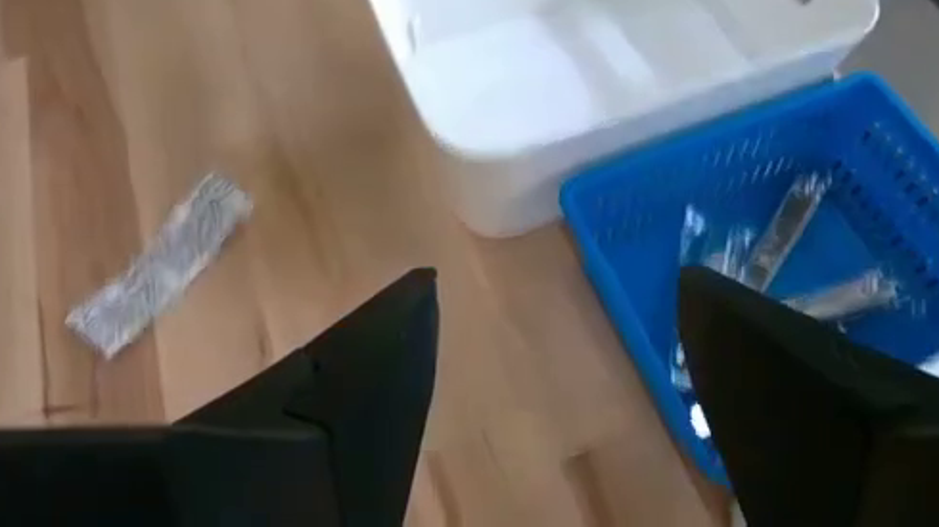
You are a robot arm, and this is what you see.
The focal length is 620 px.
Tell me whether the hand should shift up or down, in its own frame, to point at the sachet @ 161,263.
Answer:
Go down.
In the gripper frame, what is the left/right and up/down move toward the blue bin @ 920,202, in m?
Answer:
Shift 0.160 m right and 0.042 m down.
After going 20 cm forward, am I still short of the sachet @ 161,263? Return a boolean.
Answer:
false
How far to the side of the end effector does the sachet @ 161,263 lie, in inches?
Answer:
From here, 6.4 in left.
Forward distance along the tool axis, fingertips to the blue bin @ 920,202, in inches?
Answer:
It's 5.5 in.
